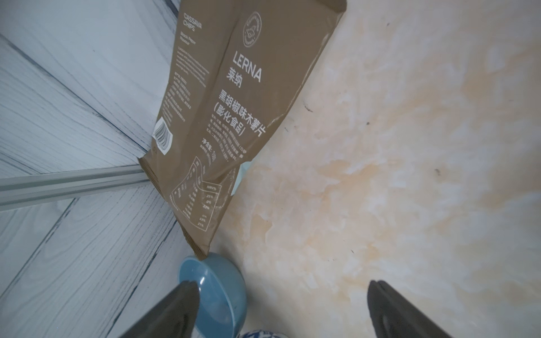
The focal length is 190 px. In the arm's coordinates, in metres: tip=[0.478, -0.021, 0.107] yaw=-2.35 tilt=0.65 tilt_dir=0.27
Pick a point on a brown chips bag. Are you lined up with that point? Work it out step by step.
Brown chips bag: pixel (234, 96)
Going straight down, the gripper lands at: (331, 223)
Offset right in the picture ≈ -0.094 m
Offset up in the picture ≈ 0.109 m
Picture right, in the arm's axes = (cos(yaw), sin(yaw)) = (cos(-2.35), sin(-2.35)) = (-0.703, -0.711)
Picture up, in the arm's axes = (-sin(yaw), cos(yaw)) = (0.711, -0.703)
Move = offset right * picture right + offset up * picture up = -0.094 * (-0.703, -0.711) + 0.109 * (0.711, -0.703) = (0.144, -0.010) m
New position = tip + move = (0.478, -0.021) + (0.144, -0.010) = (0.622, -0.031) m
Length of the move = sqrt(0.144^2 + (-0.010)^2) = 0.144 m
Lined up (within 0.02 m)? 0.144 >= 0.02, so no
